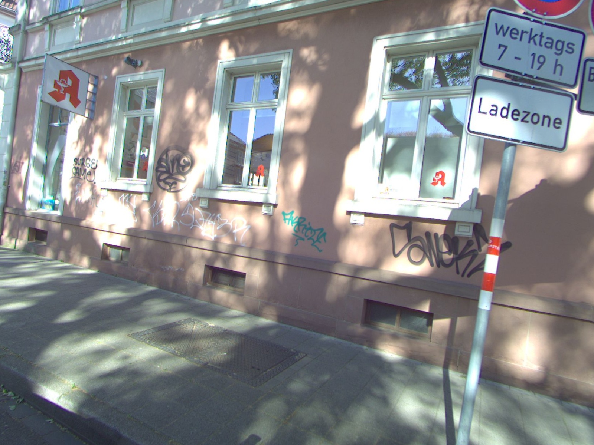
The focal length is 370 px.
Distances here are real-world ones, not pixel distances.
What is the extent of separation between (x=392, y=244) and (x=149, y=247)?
4.04 metres

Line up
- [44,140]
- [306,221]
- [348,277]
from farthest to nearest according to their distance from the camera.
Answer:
[44,140], [306,221], [348,277]

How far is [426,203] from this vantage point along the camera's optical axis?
14.5ft

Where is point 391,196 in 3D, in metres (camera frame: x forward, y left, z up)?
(4.58, -1.16, 0.30)

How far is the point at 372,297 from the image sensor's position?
4349 mm

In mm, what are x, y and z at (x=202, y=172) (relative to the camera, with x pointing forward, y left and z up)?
(5776, 1509, 763)

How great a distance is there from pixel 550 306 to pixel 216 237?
417 cm

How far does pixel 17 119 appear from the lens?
8548 millimetres

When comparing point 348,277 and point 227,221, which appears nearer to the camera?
point 348,277

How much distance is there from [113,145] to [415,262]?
5.86 m

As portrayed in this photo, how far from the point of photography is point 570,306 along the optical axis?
3.55 meters

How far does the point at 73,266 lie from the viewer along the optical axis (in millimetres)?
6898

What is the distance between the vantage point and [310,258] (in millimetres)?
4834

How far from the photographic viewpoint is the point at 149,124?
7352mm

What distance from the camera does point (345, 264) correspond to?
180 inches

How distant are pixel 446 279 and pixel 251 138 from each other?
11.0 ft

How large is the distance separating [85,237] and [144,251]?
1.73 metres

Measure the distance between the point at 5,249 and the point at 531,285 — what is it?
1002 cm

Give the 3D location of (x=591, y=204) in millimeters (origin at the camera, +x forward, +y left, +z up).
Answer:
(3607, -2757, 163)

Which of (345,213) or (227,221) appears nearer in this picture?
(345,213)

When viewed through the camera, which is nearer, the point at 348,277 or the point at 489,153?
the point at 489,153

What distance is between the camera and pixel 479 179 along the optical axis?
4043 mm

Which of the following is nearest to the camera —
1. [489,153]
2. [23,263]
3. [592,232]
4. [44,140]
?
[592,232]
